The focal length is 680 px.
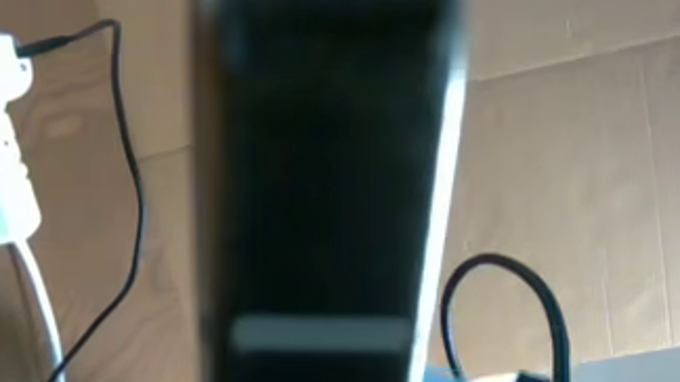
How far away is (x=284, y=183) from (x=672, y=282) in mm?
1016

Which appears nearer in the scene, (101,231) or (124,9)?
(101,231)

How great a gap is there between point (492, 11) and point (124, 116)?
49.6 centimetres

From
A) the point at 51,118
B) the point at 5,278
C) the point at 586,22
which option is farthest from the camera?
the point at 586,22

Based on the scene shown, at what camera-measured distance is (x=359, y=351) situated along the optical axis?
50 millimetres

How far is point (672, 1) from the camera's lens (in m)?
0.885

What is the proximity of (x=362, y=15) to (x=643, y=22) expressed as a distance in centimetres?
94.5

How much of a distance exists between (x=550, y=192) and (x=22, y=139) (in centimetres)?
65.4

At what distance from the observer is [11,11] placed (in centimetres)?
64.0

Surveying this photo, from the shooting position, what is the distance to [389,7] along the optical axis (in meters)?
0.042

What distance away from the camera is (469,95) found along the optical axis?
0.904m

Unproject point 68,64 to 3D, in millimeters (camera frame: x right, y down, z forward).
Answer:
(-304, -141, 749)

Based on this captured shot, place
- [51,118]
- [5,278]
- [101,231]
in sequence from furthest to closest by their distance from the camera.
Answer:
[101,231] → [51,118] → [5,278]

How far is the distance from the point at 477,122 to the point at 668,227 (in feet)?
0.957

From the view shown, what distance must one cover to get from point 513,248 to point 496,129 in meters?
0.163

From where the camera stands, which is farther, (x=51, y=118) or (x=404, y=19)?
(x=51, y=118)

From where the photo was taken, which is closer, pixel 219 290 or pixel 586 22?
pixel 219 290

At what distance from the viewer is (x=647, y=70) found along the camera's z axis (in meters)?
0.900

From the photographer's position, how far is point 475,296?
3.093ft

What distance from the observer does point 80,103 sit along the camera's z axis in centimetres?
76.5

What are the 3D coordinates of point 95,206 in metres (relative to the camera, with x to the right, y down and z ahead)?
(-0.272, 0.017, 0.736)

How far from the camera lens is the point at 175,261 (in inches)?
37.87

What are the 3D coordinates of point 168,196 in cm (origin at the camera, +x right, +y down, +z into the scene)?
(-24.0, 0.8, 93.9)
